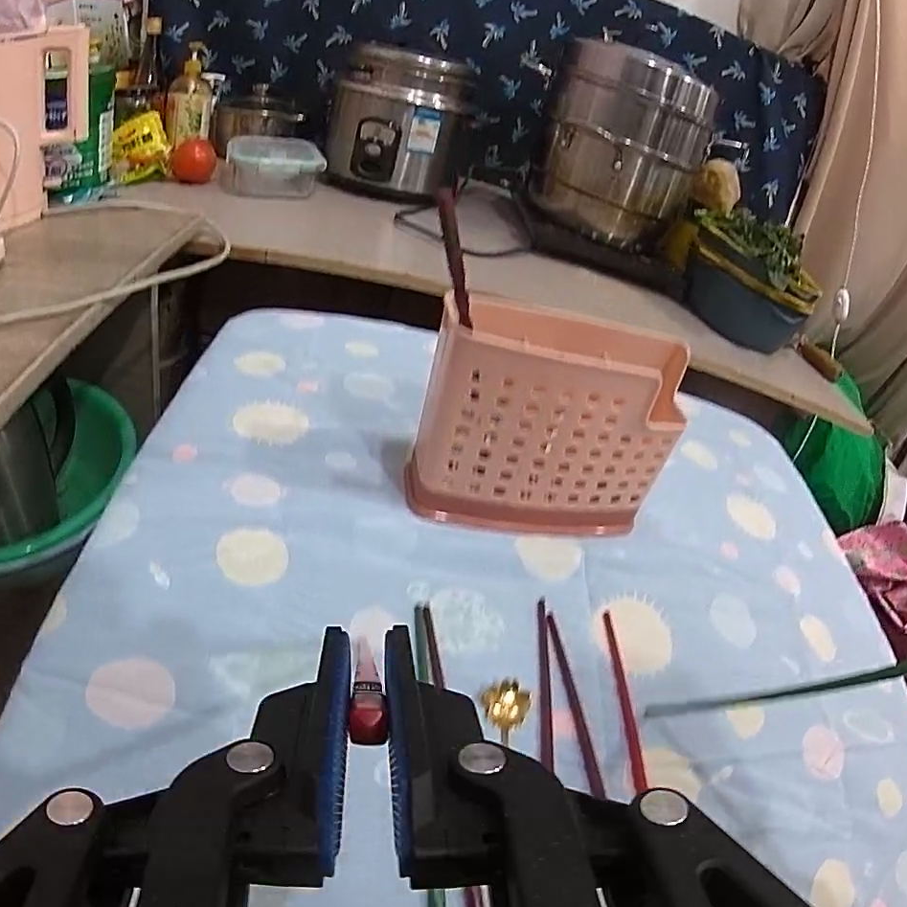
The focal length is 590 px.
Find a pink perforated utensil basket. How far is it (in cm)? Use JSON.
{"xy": [548, 427], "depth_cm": 36.0}
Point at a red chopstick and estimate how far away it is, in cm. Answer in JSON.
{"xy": [617, 665], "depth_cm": 33.7}
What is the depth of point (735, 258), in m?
0.69
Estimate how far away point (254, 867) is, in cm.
6.2
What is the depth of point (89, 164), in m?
0.66
